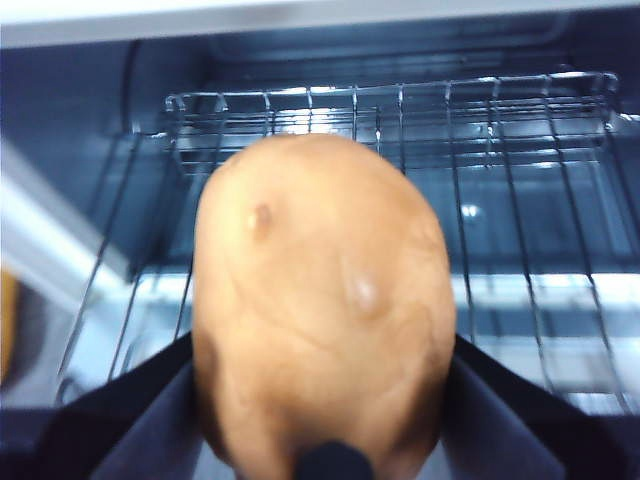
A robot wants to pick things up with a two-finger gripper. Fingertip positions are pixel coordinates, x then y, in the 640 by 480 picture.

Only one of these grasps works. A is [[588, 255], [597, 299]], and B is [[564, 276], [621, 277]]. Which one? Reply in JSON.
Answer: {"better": "B", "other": "slips"}

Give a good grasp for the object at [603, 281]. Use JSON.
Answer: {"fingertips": [[568, 285], [616, 276]]}

